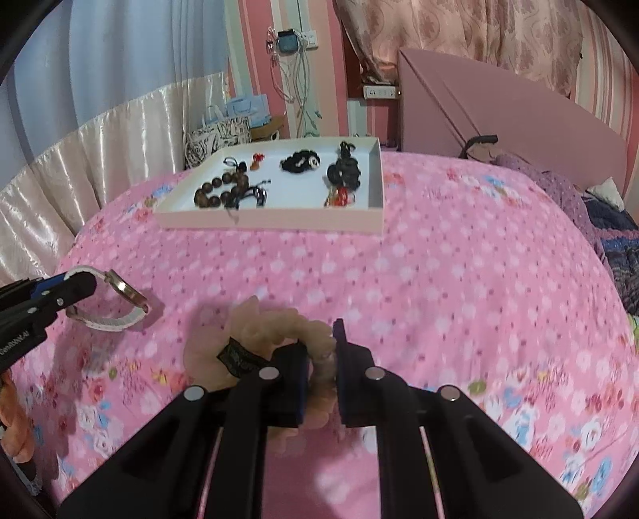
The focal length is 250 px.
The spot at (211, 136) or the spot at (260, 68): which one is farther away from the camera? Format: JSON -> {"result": "spot at (260, 68)"}
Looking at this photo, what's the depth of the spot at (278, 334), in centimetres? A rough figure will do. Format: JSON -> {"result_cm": 11}
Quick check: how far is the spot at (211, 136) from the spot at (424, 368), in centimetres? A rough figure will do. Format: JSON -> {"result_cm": 88}
